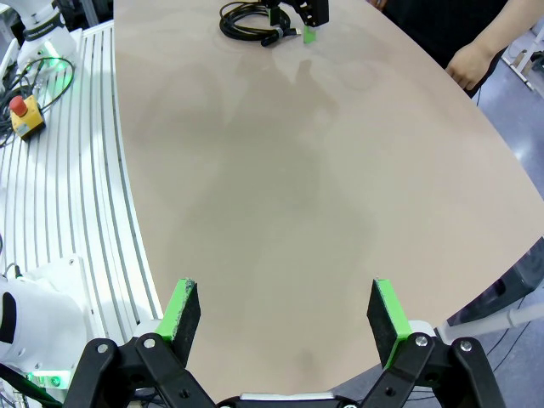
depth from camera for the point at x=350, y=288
31.6cm.

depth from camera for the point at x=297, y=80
45.3cm.

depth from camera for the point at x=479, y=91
190.2cm.

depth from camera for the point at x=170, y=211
34.3cm.

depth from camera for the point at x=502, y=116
179.3cm.

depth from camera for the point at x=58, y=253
45.2cm.

